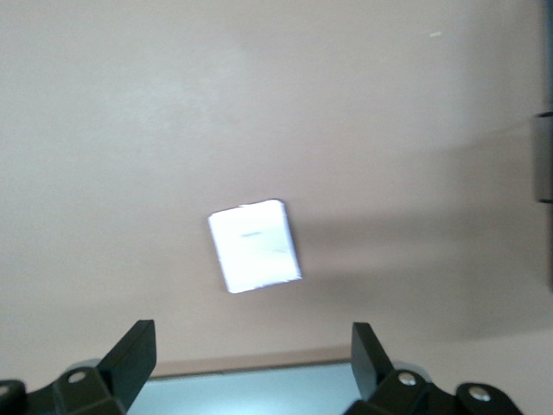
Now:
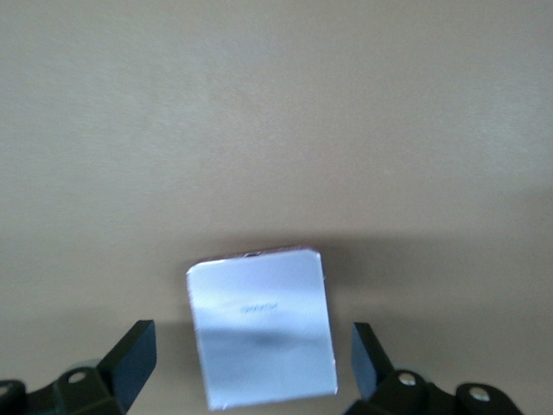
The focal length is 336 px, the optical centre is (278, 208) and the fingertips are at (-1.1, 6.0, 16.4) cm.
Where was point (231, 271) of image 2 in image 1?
[232, 215]
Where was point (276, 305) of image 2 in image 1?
[260, 232]
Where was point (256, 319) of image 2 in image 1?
[249, 241]
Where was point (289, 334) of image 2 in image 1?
[268, 247]
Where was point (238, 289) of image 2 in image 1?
[238, 226]
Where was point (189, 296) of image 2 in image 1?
[211, 232]
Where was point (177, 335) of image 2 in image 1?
[207, 256]
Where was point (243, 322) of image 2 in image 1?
[242, 244]
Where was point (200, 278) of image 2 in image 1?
[215, 221]
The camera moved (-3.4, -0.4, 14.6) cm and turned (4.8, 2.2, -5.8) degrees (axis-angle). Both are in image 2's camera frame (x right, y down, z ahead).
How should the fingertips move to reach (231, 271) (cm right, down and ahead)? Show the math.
Same point in image 1: (232, 215)
Lens distortion: small
Corrected for the turn = (232, 215) rotated by (-4.8, -2.2, 5.8) degrees = (217, 238)
Parallax in y = 238 - 271 = -33 px
Pixels from centre = 238 - 208 = 30 px
Depth = (focal length * move down - pixels from centre * move ahead) / parallax = (336 * (-0.4) - 30 * 14.6) / (-33) = (-134.4 - 438) / (-33) = -572.4 / (-33) = 17.3 cm
Right of the camera = (x - centre x) * depth / focal length = (231 - 278) * 17.3 / 336 = -2.4 cm
Down from the camera = (y - centre y) * depth / focal length = (271 - 208) * 17.3 / 336 = 3.2 cm
Offset = (right, down, depth) - fingertips = (-2.4, 3.2, 17.3) - (-1.1, 6.0, 16.4) = (-1.3, -2.8, 0.9) cm
Between the fingers? no
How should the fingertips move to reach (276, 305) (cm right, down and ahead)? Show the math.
Same point in image 1: (260, 232)
Lens distortion: small
Corrected for the turn = (260, 232) rotated by (-4.8, -2.2, 5.8) degrees = (243, 258)
Parallax in y = 258 - 305 = -47 px
Pixels from centre = 258 - 208 = 50 px
Depth = (focal length * move down - pixels from centre * move ahead) / parallax = (336 * (-0.4) - 50 * 14.6) / (-47) = (-134.4 - 730) / (-47) = -864.4 / (-47) = 18.4 cm
Right of the camera = (x - centre x) * depth / focal length = (276 - 278) * 18.4 / 336 = -0.1 cm
Down from the camera = (y - centre y) * depth / focal length = (305 - 208) * 18.4 / 336 = 5.3 cm
Offset = (right, down, depth) - fingertips = (-0.1, 5.3, 18.4) - (-1.1, 6.0, 16.4) = (1.0, -0.7, 2.0) cm
Between the fingers? no
